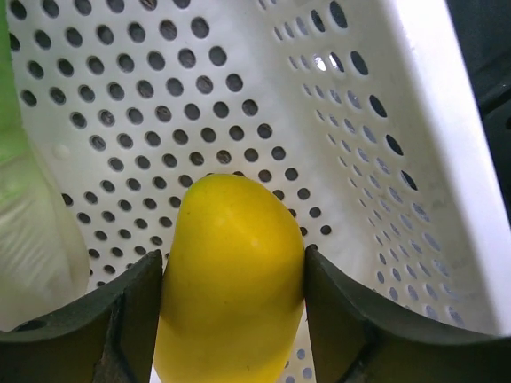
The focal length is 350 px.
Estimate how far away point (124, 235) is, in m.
0.177
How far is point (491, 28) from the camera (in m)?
0.135
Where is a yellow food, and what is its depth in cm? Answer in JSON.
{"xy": [232, 294], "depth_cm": 12.6}
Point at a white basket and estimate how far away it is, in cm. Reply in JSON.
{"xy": [339, 104], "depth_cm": 10.7}
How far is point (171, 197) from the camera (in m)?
0.166
